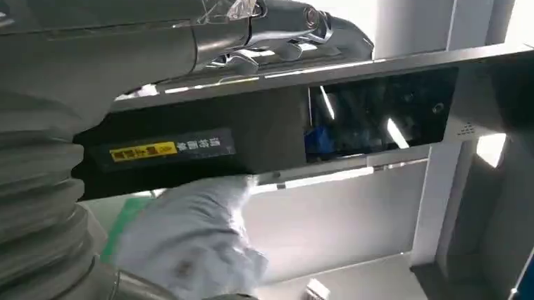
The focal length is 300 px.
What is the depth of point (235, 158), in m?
0.47
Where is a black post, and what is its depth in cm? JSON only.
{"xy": [269, 131], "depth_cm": 45.2}
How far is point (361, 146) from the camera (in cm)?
48.2
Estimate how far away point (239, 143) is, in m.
0.46
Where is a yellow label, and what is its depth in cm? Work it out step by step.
Pixel: (142, 151)
Edges: (111, 156), (175, 147)
Span in the image = √((175 − 111)² + (156 − 147)²) = 65 px
True span ≈ 9.7 cm
Distance = focal length × true span / span in the image = 300 × 9.7 / 65 = 44.8 cm
